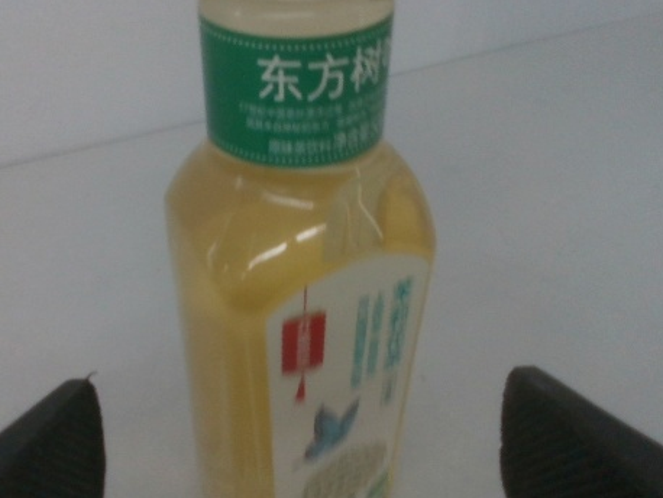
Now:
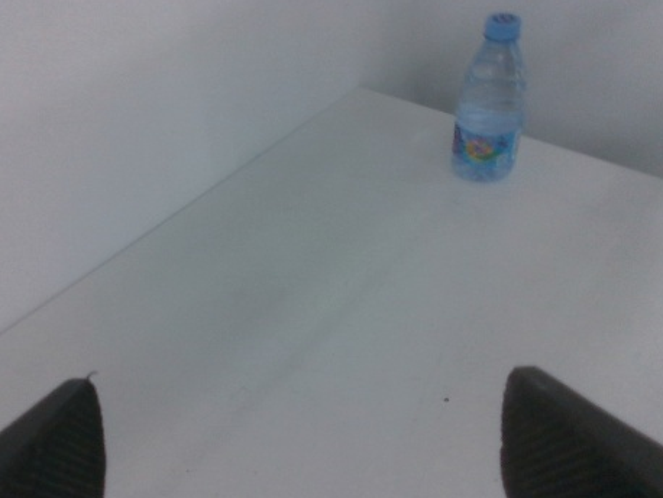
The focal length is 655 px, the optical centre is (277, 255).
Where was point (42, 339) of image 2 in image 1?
[181, 130]
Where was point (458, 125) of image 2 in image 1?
out of view
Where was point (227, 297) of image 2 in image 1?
[432, 153]
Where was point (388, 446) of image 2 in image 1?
[659, 396]
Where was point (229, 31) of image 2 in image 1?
out of view
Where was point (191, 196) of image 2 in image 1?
[420, 31]
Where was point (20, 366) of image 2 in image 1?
[144, 147]
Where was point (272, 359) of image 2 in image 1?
[480, 234]
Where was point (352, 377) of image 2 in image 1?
[607, 288]
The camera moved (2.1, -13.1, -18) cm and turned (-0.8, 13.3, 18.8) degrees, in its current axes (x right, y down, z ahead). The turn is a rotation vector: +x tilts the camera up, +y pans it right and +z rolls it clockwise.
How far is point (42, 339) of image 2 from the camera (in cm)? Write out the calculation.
In image 1: (181, 130)
Lens distortion: small
Without the rotation = (181, 130) rotated by (0.8, -13.3, -18.8) degrees = (-21, 178)
Shift in y = 178 − 339 = -161 px
Pixels from centre = 178 − 255 = -77 px
Depth = (focal length × move down − pixels from centre × move ahead) ÷ shift = (655 × (-13.1) − (-77) × (-18)) ÷ (-161) = (-8580.5 − 1386) ÷ (-161) = -9966.5 ÷ (-161) = 61.9 cm
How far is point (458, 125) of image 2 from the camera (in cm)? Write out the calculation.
In image 1: out of view, so can't triangulate
Depth ≈ 65.7 cm
